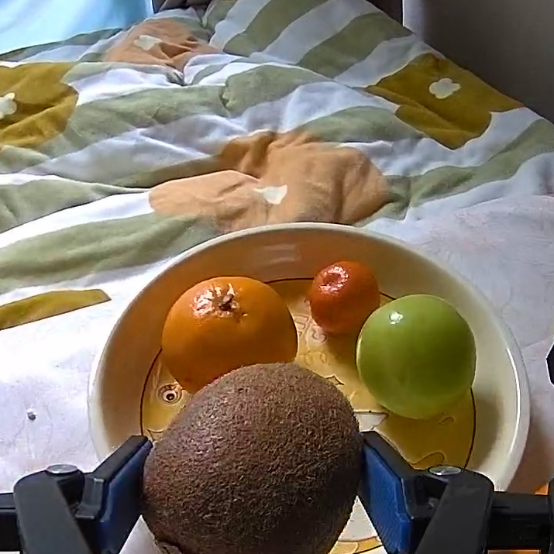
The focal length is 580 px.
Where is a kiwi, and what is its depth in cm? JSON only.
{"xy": [252, 476], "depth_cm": 11.9}
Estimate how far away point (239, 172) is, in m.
0.742
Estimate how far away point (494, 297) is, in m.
0.330
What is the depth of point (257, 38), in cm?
101.9
